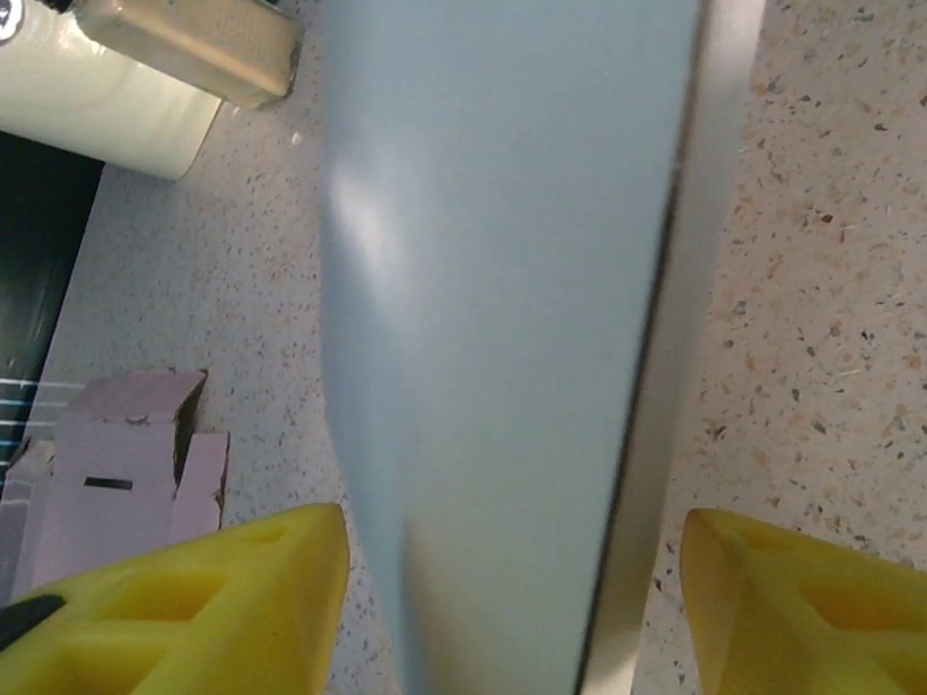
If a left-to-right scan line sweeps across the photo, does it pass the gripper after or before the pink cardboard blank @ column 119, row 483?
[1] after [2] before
[1] after
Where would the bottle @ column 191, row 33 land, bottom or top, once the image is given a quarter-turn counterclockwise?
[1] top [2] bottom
[2] bottom
